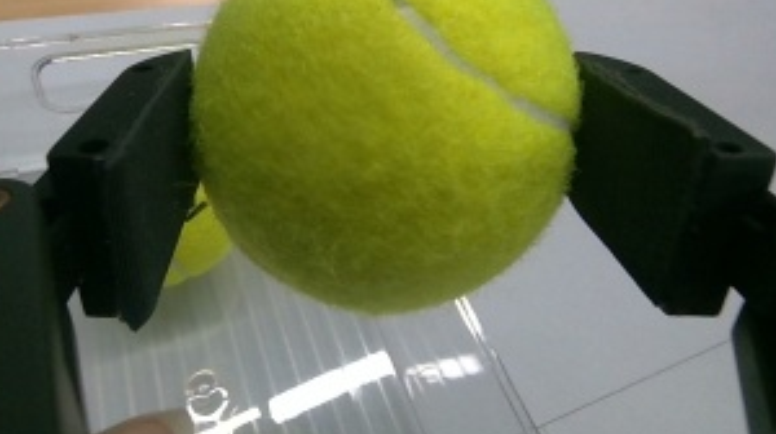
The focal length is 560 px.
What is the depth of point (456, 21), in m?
0.08
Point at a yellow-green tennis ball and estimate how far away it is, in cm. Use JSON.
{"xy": [386, 94], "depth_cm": 8.1}
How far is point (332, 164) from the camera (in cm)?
8.3
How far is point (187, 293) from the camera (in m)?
0.24
